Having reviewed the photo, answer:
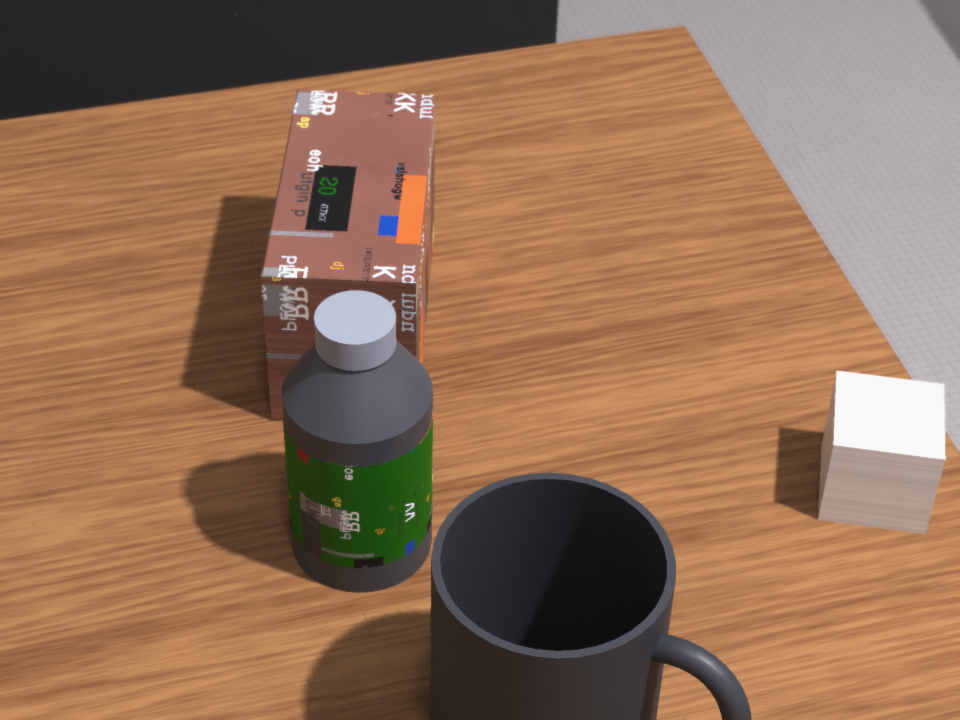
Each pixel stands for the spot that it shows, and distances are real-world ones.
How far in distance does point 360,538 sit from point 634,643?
154mm

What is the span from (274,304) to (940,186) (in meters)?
1.449

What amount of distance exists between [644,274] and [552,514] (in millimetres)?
252

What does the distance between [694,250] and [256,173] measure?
0.223m

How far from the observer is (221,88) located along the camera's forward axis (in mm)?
1315

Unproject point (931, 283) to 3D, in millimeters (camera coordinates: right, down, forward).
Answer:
(466, -79, 1981)

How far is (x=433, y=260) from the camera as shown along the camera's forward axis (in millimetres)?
917

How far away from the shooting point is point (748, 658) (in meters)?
0.744

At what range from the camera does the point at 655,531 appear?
657 millimetres

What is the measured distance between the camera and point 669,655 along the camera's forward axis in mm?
636

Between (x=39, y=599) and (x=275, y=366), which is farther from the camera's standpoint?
(x=275, y=366)

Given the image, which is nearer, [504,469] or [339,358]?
[339,358]

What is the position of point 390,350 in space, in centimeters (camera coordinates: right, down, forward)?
(-3.3, -0.3, 70.4)

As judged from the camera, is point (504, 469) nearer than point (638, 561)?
No

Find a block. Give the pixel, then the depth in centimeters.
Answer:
(882, 452), 76.7 centimeters

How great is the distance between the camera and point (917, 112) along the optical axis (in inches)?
86.77

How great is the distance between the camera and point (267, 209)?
0.943 meters

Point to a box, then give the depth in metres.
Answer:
(349,218), 0.806 metres

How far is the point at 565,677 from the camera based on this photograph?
0.622 metres
